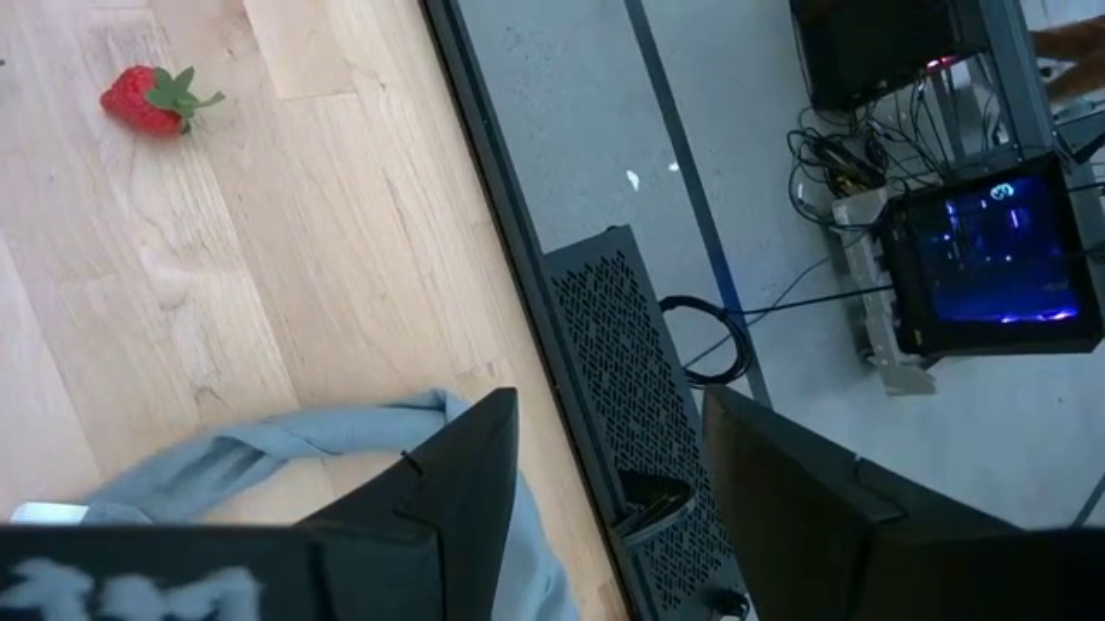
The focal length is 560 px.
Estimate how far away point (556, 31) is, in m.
1.56
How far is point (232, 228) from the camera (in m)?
0.32
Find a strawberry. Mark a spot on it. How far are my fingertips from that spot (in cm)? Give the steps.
Where the fingertips would meet: at (607, 409), depth ~ 10.9 cm
Strawberry: at (147, 100), depth ~ 27.6 cm
Forward = object depth - fingertip depth = 27.6 - 10.9 = 16.7 cm
Right of the fingertips ~ -21.3 cm
Down from the fingertips ~ -12.5 cm
Straight-line distance = sqrt(forward**2 + right**2 + down**2) = sqrt(16.7**2 + (-21.3)**2 + (-12.5)**2) = 29.8 cm
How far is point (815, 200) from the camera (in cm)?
208.0
